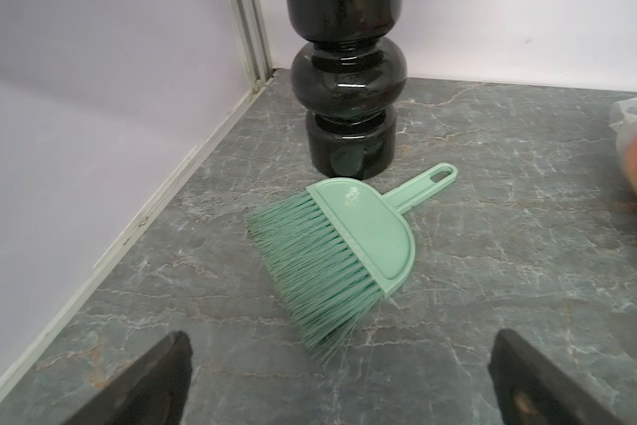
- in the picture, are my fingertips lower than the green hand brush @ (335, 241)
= Yes.
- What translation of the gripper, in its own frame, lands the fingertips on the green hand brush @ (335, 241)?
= 0.001 m to the right, then 0.074 m down, then 0.142 m forward.
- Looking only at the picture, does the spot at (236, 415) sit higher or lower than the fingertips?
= Lower.
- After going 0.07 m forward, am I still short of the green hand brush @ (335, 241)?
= Yes.
